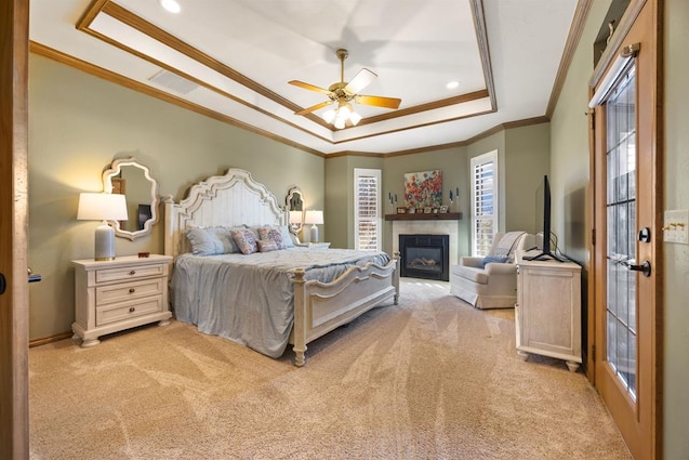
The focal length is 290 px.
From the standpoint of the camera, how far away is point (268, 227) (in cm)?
465

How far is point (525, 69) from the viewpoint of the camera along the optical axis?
3.11 meters

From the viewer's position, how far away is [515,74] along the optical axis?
126 inches

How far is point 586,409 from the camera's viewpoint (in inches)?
70.3

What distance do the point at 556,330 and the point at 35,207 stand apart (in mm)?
4661

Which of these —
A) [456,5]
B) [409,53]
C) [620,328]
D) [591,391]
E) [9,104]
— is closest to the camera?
[9,104]

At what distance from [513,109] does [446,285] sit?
3.09 m

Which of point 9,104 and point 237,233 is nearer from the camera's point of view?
point 9,104

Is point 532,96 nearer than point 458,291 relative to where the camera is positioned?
Yes

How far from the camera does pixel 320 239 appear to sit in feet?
21.4

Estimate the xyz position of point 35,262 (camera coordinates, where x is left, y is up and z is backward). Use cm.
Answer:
(289, -30, -273)

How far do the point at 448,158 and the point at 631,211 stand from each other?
4704 millimetres

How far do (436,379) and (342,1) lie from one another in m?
3.08

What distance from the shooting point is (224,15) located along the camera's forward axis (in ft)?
8.49

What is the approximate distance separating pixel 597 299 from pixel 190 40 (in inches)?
162

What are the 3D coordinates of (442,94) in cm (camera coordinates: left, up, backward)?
(-143, 196, -424)

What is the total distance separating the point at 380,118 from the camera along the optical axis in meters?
5.09

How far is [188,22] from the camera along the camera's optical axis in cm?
267

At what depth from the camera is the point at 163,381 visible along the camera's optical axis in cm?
214

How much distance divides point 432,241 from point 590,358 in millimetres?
4062

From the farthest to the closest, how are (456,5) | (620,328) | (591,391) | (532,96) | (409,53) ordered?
(532,96) → (409,53) → (456,5) → (591,391) → (620,328)

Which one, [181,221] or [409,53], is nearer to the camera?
[409,53]

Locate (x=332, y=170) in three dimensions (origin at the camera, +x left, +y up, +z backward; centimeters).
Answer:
(27, 135, -664)
